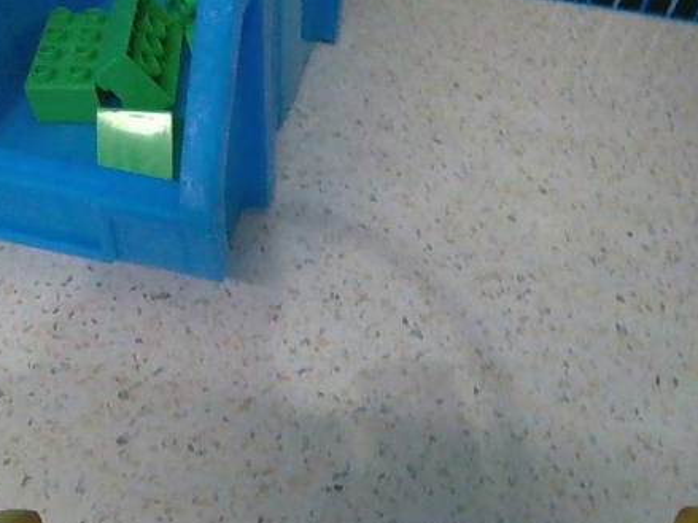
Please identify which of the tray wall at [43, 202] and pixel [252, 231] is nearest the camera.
The tray wall at [43, 202] is the nearer one.
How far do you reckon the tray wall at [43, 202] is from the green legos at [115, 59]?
Around 100 mm.
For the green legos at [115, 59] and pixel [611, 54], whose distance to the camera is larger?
Pixel [611, 54] sits farther back.
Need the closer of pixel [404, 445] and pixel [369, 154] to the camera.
The nearer one is pixel [404, 445].
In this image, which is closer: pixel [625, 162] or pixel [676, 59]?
The closer one is pixel [625, 162].
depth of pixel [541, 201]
About 295 mm from the camera.
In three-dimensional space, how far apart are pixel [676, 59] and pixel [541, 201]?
Around 166 mm.
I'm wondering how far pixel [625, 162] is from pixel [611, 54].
They're about 98 mm apart.
